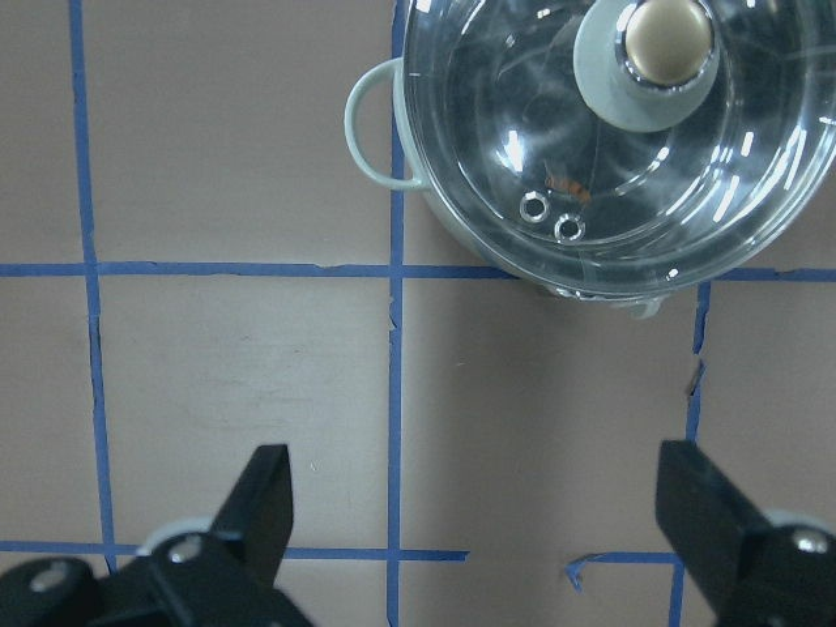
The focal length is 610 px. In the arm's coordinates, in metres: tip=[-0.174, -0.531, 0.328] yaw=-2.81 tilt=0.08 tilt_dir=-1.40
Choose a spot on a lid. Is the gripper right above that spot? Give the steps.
Lid: pixel (622, 146)
Where the gripper would land: (448, 309)
Offset right in the image ≈ 0.118 m
Offset up in the image ≈ 0.116 m
Image right, in the arm's axes = (cos(yaw), sin(yaw)) = (cos(-2.81), sin(-2.81)) = (-0.946, -0.326)
Image up, in the arm's axes = (-sin(yaw), cos(yaw)) = (0.326, -0.946)
Move = offset right · image right + offset up · image up = 0.118 · (-0.946, -0.326) + 0.116 · (0.326, -0.946) = (-0.074, -0.148) m
Target = tip + move = (-0.174, -0.531) + (-0.074, -0.148) = (-0.248, -0.679) m
Length of the move = √((-0.074)² + (-0.148)²) = 0.165 m
Lined up (within 0.02 m)? 0.165 ≥ 0.02, so no
